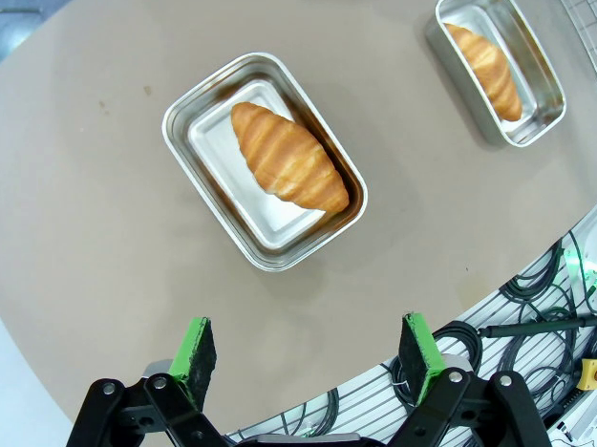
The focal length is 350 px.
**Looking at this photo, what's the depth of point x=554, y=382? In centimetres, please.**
56.3 centimetres

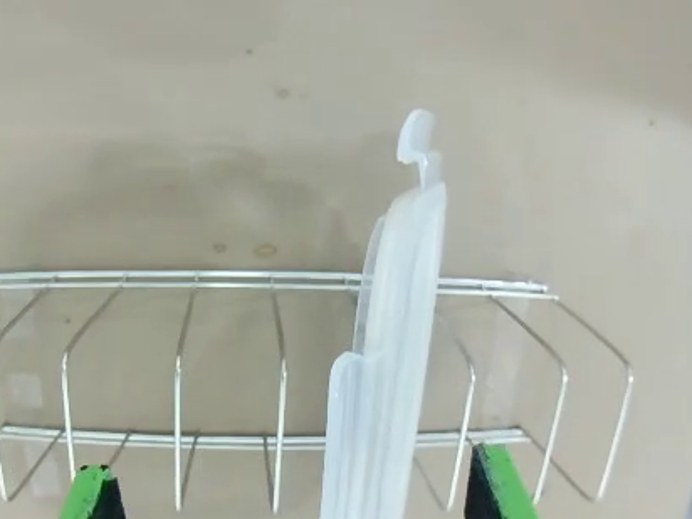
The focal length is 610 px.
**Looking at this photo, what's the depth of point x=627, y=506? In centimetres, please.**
36.8 centimetres

